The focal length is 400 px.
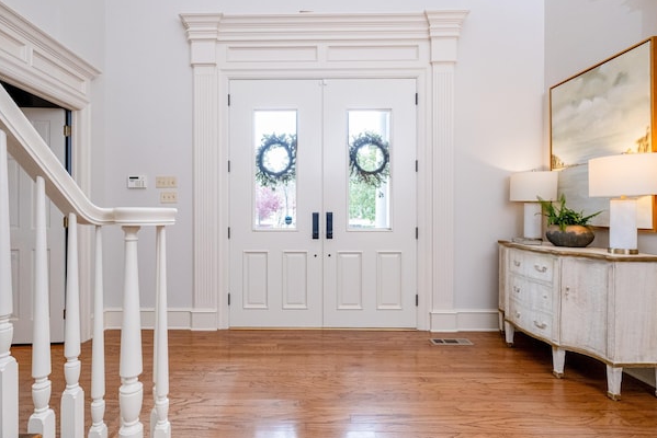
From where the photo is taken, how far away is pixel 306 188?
3.66 meters

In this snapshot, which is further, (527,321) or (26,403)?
(527,321)

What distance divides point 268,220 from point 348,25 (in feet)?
6.28

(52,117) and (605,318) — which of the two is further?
(52,117)

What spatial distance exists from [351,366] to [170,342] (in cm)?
156

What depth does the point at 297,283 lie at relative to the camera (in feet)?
12.1

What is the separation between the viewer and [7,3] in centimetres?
245

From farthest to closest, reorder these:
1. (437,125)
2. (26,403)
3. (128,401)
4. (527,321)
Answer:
(437,125) > (527,321) > (26,403) > (128,401)

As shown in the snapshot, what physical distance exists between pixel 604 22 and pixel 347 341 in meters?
3.12

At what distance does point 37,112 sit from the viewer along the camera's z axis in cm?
325

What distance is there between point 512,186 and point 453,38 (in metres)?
1.42

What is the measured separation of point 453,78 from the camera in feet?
11.9

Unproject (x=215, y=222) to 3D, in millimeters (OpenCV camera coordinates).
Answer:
(-1039, 36, 3642)

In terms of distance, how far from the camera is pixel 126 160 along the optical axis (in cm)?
365

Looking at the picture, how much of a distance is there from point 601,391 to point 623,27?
2.42 meters

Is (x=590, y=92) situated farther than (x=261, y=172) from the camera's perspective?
No

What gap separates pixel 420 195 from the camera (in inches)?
144

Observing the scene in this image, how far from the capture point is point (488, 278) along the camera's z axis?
145 inches

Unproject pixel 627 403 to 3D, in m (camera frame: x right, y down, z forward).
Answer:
(1.71, 1.06, 2.29)

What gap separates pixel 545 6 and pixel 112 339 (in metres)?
4.80

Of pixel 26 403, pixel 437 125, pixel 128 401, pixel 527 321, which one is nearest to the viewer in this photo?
pixel 128 401

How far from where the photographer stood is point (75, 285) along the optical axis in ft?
3.80

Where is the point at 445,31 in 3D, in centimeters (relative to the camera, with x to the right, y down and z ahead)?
(105, -168, 358)
